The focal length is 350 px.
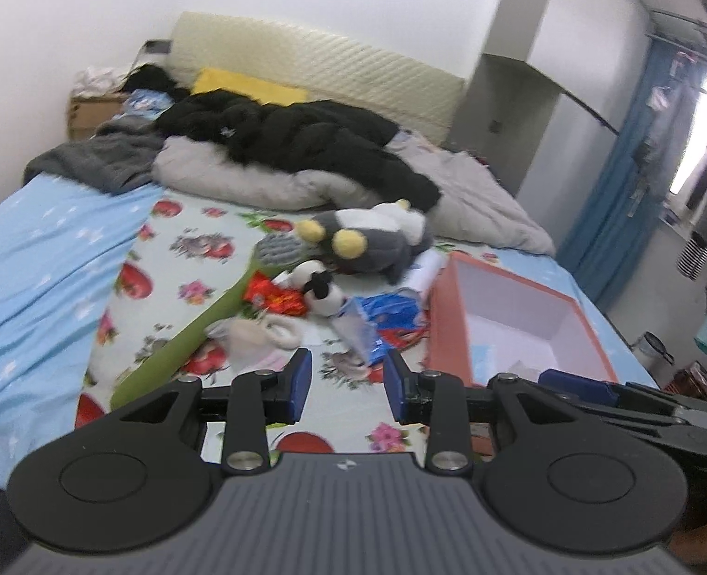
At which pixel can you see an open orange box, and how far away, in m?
(447,329), 0.499 m

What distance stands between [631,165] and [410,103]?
1.67 meters

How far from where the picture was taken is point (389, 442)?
400 mm

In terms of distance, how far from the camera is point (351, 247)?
1.910 feet

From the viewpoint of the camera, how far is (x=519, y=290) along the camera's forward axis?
0.64 meters

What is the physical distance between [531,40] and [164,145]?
1884 mm

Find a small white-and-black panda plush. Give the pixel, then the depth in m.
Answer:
(319,289), 0.516 m

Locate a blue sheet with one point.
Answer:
[48,264]

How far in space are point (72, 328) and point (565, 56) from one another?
239.6cm

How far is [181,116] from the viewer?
0.89 metres

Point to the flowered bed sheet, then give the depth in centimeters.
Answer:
(173, 273), 51.9 centimeters

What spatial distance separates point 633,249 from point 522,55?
1500mm

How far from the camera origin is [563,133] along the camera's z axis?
1.77 metres

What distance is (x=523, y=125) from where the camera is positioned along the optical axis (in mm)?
1938

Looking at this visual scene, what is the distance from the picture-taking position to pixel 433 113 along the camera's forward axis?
1.99 metres

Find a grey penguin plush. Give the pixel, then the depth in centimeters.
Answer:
[372, 241], 60.4 centimeters

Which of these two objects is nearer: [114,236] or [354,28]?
[114,236]

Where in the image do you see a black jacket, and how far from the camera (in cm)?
(303, 134), 83.6 cm

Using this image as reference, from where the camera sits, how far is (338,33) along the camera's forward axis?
1656 millimetres

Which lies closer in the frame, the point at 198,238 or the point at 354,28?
the point at 198,238

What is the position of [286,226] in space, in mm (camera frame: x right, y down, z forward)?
(-147, -133, 744)

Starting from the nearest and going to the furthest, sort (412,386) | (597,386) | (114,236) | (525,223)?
1. (412,386)
2. (597,386)
3. (114,236)
4. (525,223)

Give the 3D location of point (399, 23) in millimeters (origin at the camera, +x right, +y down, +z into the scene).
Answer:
(292, -1608, 1663)
